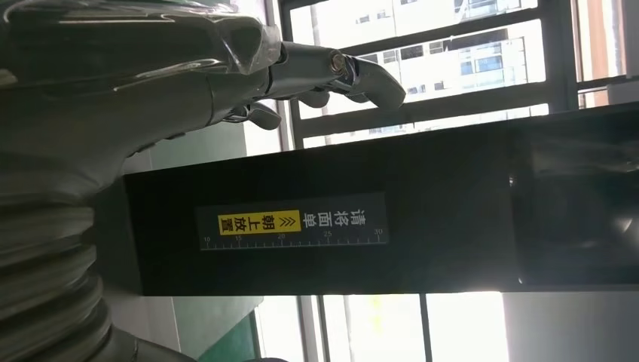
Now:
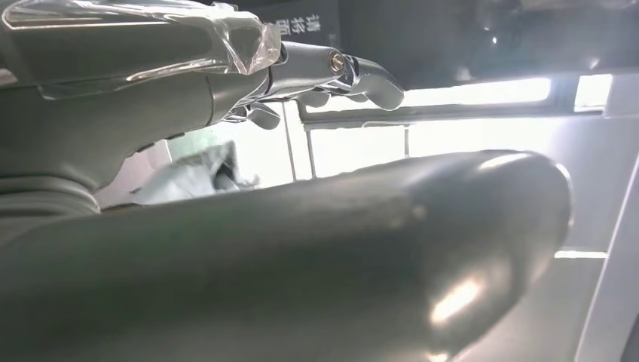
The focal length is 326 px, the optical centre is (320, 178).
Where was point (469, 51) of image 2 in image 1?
[541, 255]
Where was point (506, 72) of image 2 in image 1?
[591, 280]
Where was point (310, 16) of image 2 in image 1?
[354, 210]
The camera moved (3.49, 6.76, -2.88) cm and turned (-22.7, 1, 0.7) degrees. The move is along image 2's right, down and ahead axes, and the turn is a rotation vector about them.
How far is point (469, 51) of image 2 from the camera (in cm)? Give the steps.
Match in image 1: (541, 255)
Lens distortion: small
With the camera's turn undone = (541, 255) rotated by (22.7, -1, -0.7) degrees = (530, 121)
Parallax in y = 121 - 51 = 70 px
Pixels from centre = 121 - 178 = -57 px
Depth = (focal length * move down - pixels from centre * move ahead) / parallax = (326 * 6.76 - (-57) * (-2.88)) / 70 = (2203.76 - 164.16) / 70 = 2039.6 / 70 = 29.1 cm
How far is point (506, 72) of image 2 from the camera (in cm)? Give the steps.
Match in image 1: (591, 280)
Lens distortion: small
With the camera's turn undone = (591, 280) rotated by (22.7, -1, -0.7) degrees = (572, 144)
Parallax in y = 144 - 72 = 72 px
Pixels from centre = 144 - 178 = -34 px
Depth = (focal length * move down - pixels from centre * move ahead) / parallax = (326 * 6.76 - (-34) * (-2.88)) / 72 = (2203.76 - 97.92) / 72 = 2105.84 / 72 = 29.2 cm
